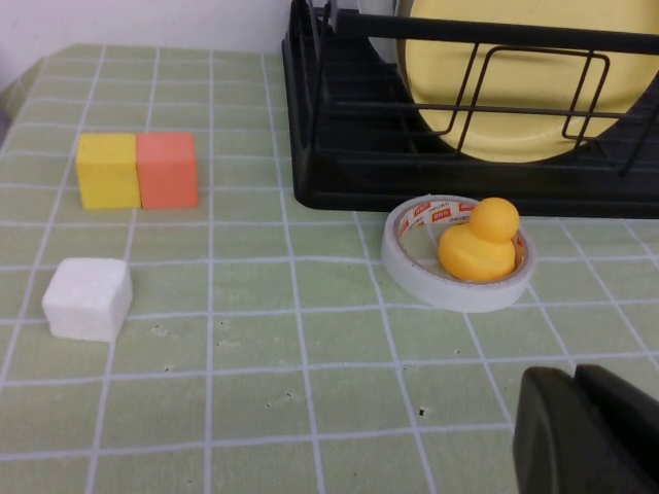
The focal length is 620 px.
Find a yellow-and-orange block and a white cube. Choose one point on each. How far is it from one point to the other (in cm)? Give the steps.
Yellow-and-orange block: pixel (137, 170), depth ~ 40.6 cm
White cube: pixel (88, 298), depth ~ 31.9 cm
Gap in the image plane ~ 7.8 cm
Depth gap = 40.6 - 31.9 = 8.7 cm
Straight-line distance = sqrt(gap in the image plane**2 + depth gap**2) = sqrt(7.8**2 + 8.7**2) = 11.7 cm
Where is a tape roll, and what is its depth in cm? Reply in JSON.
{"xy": [420, 283], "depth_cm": 37.3}
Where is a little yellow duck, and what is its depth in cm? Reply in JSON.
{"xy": [479, 242], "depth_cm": 38.5}
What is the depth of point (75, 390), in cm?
30.7
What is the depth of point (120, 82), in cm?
56.8
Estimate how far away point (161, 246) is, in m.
0.396
